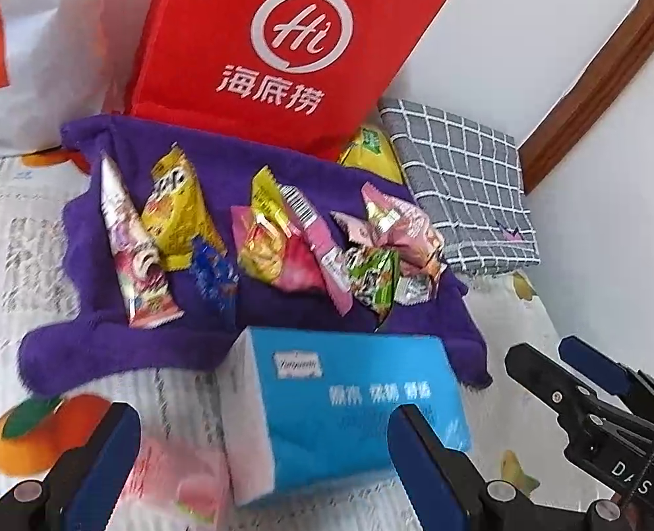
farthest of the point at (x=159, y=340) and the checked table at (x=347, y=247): not found
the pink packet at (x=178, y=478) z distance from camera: 17.1 cm
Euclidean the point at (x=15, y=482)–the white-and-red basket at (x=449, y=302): white-and-red basket not found
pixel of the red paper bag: (x=291, y=43)
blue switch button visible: 0
